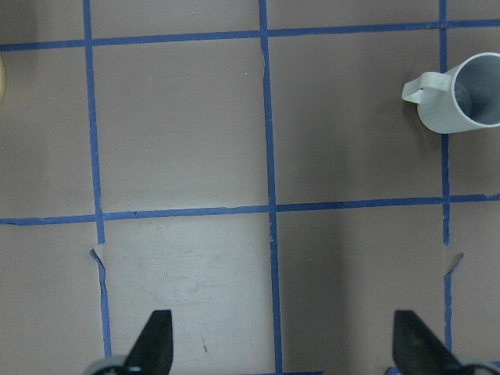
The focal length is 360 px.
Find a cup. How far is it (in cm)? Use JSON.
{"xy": [445, 107], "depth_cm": 42.0}
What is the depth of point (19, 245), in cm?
50.6
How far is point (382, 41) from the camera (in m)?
0.493
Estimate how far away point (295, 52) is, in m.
0.494
